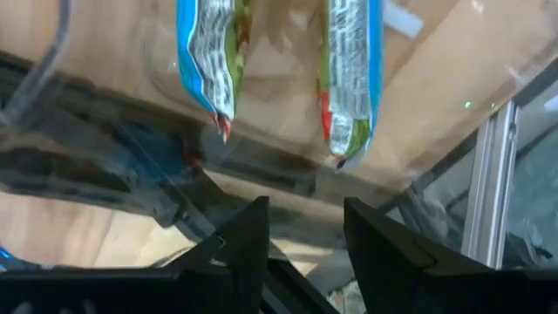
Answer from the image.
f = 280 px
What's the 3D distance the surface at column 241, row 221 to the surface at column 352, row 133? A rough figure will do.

0.09m

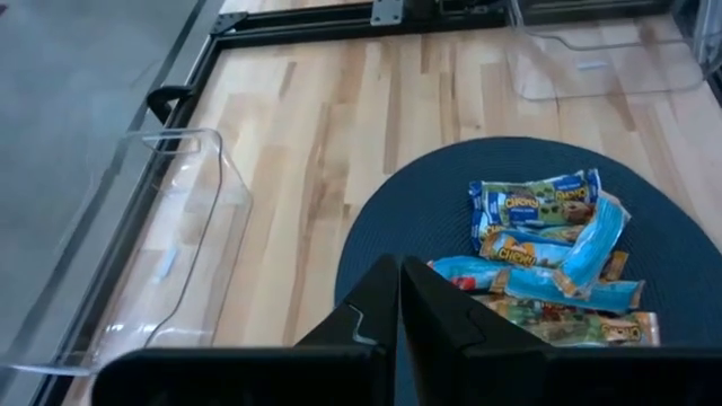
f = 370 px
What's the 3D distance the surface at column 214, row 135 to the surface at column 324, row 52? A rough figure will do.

0.23m

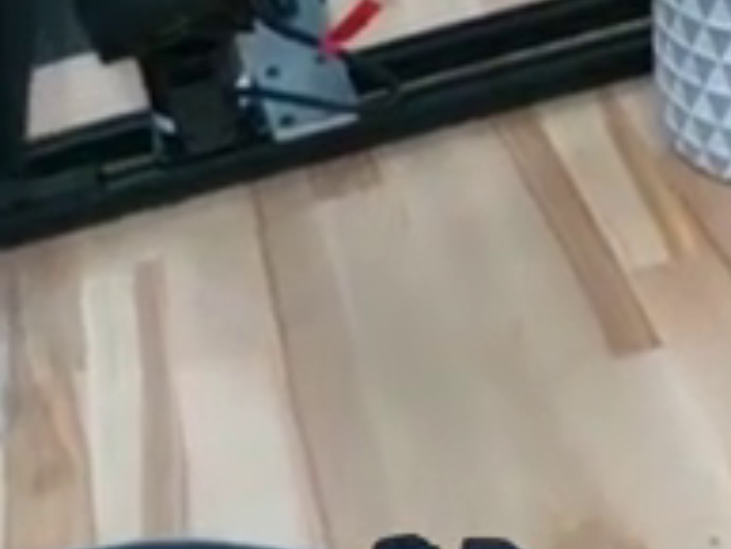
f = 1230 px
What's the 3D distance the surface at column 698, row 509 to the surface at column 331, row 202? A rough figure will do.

0.28m

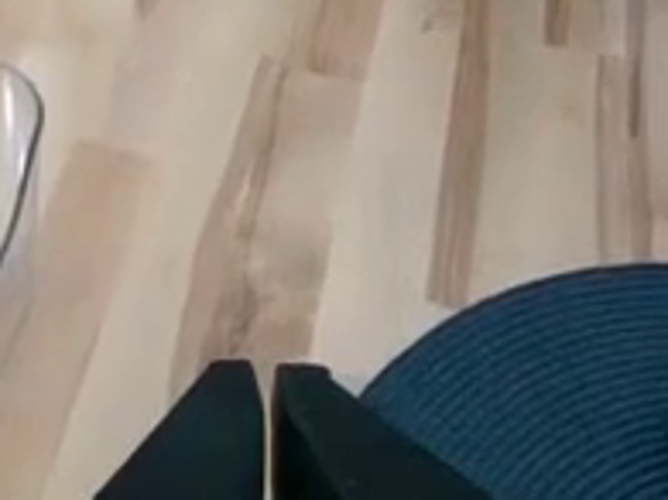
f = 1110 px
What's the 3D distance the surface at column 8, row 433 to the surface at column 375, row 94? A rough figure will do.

0.26m

